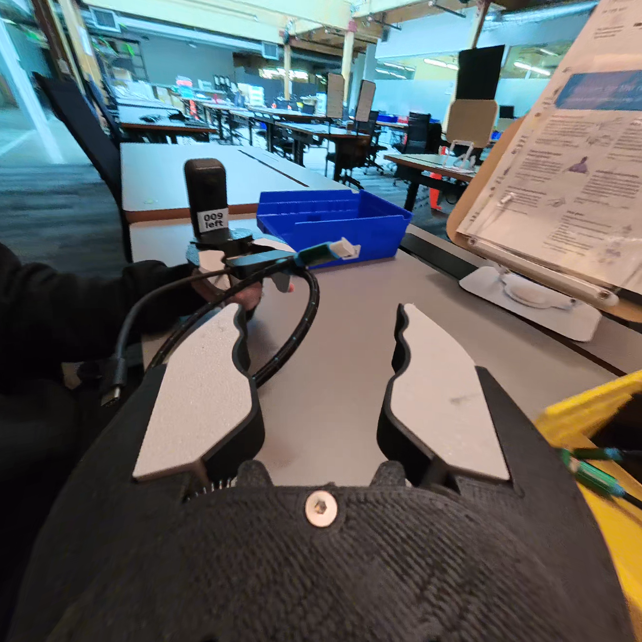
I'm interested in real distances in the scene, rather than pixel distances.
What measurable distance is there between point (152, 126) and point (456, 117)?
7.697ft

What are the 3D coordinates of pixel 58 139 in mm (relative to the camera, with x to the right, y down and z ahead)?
(-4374, -3021, 4486)

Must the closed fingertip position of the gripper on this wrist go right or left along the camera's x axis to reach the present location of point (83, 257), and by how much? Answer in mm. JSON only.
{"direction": "left", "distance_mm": 1721}

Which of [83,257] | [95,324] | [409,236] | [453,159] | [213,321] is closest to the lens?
[213,321]

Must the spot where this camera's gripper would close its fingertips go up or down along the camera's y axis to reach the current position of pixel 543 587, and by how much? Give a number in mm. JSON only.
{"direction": "down", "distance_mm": 49}

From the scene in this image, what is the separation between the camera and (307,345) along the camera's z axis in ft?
1.26

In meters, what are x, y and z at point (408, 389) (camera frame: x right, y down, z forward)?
(0.026, 0.020, 0.079)

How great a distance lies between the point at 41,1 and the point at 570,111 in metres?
5.46

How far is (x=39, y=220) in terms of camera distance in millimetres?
2368

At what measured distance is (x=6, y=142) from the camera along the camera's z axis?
4.01 m

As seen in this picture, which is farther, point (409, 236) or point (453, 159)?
point (453, 159)

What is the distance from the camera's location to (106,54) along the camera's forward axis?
179.21 inches

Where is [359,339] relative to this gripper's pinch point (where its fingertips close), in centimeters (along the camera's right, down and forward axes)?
(5.8, 3.6, 25.9)

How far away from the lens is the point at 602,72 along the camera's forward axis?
394 millimetres

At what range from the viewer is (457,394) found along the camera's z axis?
78 millimetres

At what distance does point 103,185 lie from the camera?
3306 mm

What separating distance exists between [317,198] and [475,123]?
1.65m

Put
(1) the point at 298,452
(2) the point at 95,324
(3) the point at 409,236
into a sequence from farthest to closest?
1. (3) the point at 409,236
2. (2) the point at 95,324
3. (1) the point at 298,452

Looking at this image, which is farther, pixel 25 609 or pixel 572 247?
pixel 572 247

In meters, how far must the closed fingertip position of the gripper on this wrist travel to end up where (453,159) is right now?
2.67

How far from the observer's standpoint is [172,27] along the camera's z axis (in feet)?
15.53

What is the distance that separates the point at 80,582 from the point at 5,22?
23.903 feet

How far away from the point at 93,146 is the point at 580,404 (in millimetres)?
1464

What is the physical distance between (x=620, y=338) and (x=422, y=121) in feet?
15.26

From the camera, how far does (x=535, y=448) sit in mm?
64

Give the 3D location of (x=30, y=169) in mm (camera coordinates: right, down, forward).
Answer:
(-3827, -2003, 3550)

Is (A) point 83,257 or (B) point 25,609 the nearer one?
(B) point 25,609
